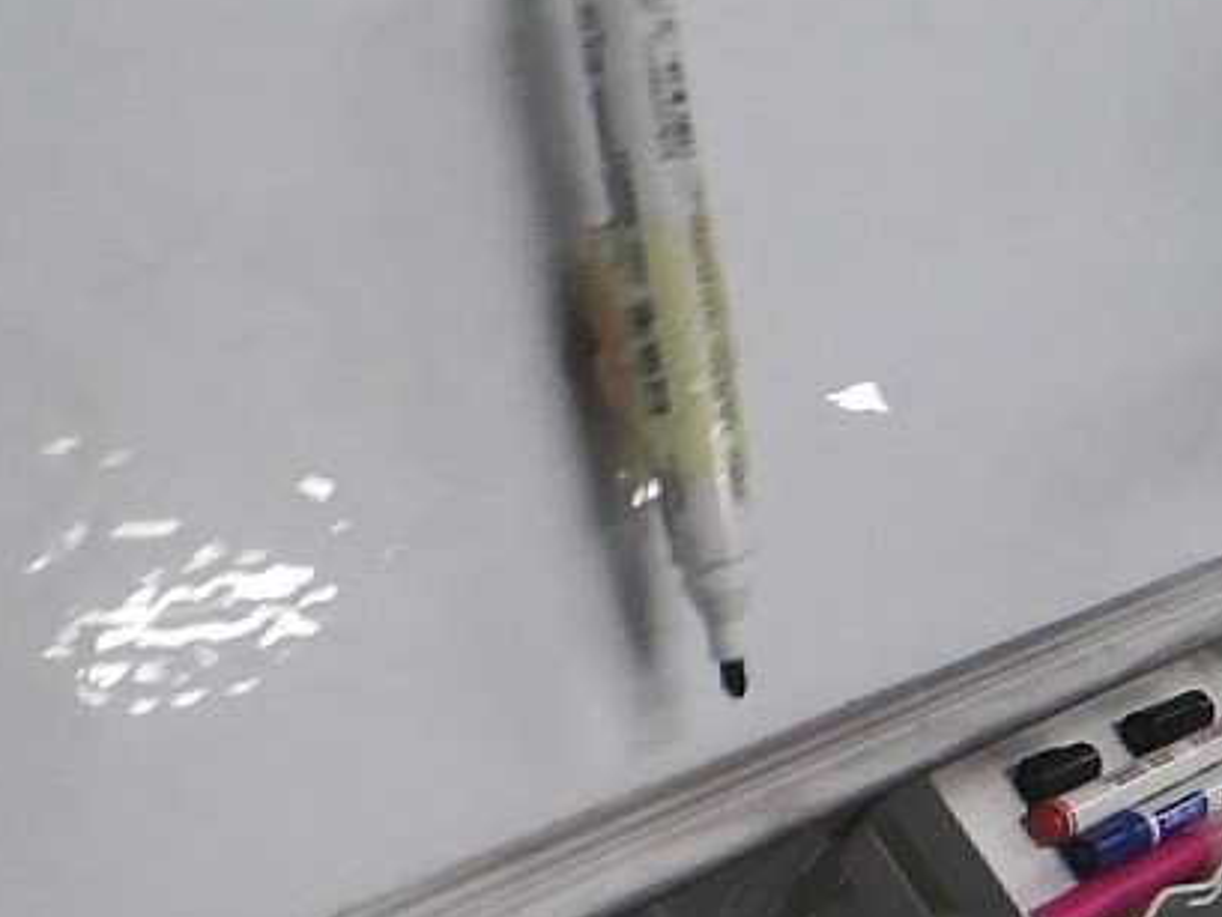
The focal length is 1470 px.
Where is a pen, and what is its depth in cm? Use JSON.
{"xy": [673, 309], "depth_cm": 24.5}
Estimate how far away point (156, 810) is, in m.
0.221
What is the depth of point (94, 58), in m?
0.206
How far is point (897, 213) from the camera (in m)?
0.296
